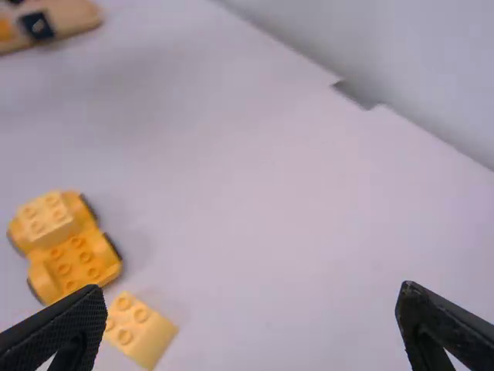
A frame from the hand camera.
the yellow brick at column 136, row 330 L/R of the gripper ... left
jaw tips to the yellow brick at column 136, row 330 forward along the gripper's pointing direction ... 7 cm
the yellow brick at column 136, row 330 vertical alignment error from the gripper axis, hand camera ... 10 cm down
